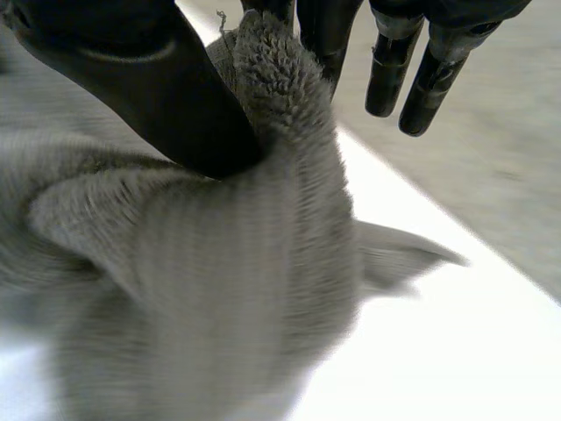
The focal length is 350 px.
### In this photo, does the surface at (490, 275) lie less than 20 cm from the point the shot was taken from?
No

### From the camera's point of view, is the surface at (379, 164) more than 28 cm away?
Yes

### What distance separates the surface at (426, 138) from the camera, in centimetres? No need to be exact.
About 61 cm.

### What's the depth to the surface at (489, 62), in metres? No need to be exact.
I'd say 0.54 m.

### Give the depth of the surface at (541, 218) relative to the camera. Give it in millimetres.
Its depth is about 548 mm.

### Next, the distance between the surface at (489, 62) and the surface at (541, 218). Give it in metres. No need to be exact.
Around 0.26 m, point to point.

